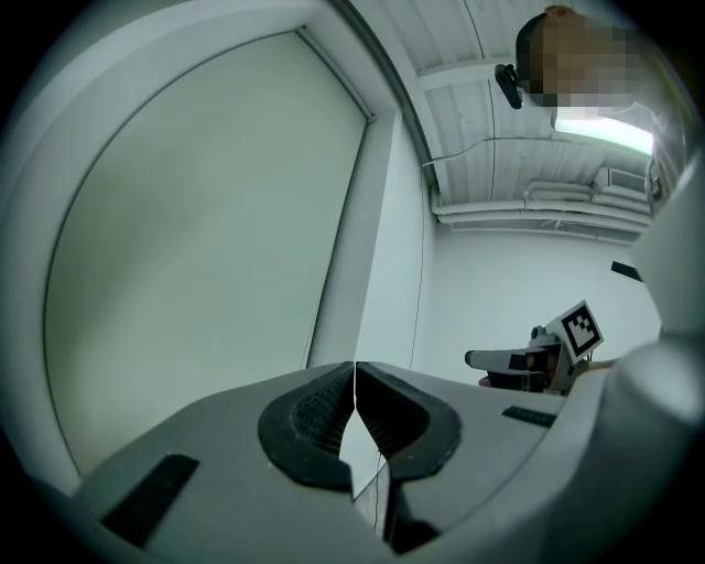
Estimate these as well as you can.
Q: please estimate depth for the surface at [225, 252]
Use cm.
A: 37.3 cm
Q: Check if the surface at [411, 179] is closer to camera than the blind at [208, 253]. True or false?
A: false
